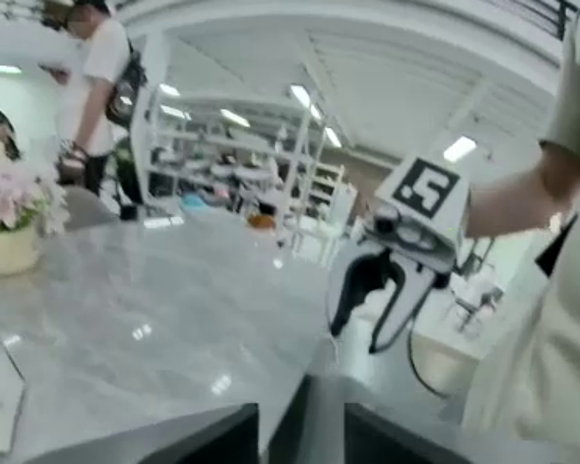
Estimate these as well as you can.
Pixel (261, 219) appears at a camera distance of 258 cm.
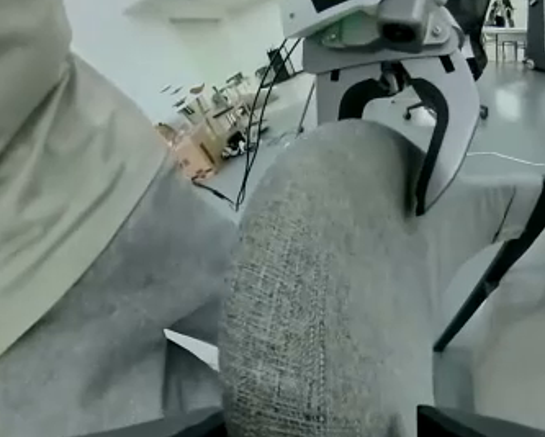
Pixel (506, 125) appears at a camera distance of 139 cm.
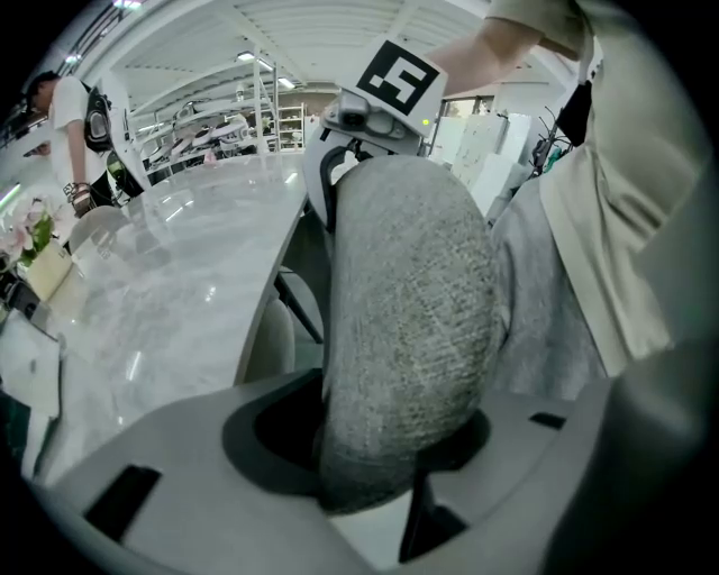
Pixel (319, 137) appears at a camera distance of 15 cm.
